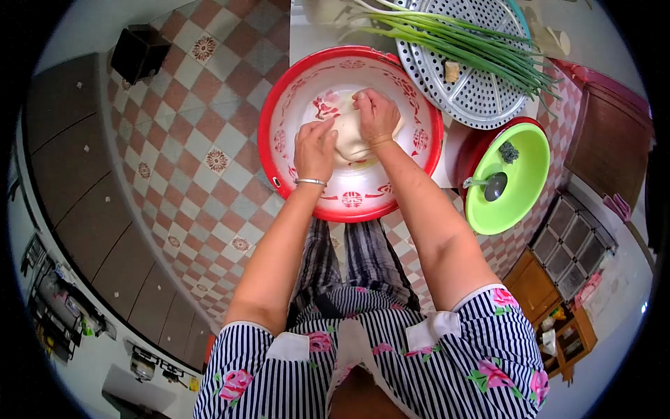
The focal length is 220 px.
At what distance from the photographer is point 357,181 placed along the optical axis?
0.526m

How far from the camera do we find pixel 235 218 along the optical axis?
118.1 cm

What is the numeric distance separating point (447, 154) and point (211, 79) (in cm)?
101.9

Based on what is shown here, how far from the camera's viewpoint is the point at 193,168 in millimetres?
988

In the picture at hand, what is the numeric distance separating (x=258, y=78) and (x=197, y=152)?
19.95 inches

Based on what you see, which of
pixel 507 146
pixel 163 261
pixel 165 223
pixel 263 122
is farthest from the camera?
pixel 163 261

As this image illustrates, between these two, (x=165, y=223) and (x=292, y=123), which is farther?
(x=165, y=223)

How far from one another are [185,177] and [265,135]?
0.968 metres

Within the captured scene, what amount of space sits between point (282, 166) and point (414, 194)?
0.266 metres

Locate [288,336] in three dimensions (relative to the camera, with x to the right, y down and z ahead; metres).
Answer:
(-0.060, 0.176, 0.227)

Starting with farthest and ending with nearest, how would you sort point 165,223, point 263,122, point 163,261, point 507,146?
1. point 163,261
2. point 165,223
3. point 507,146
4. point 263,122

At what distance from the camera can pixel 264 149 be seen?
1.229 ft

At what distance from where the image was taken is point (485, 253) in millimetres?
1649

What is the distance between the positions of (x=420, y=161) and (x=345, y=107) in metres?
0.205

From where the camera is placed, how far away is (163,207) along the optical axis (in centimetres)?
106.9

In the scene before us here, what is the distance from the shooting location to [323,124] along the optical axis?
0.391 meters

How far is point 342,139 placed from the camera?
403 mm

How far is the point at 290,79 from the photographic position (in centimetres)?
31.8

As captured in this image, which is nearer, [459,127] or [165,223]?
[459,127]

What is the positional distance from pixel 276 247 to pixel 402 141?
36.0cm

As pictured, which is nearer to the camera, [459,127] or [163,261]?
[459,127]

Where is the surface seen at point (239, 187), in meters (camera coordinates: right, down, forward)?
(-0.517, -0.059, 1.075)

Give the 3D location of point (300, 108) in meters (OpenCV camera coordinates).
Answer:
(-0.076, -0.192, 0.426)
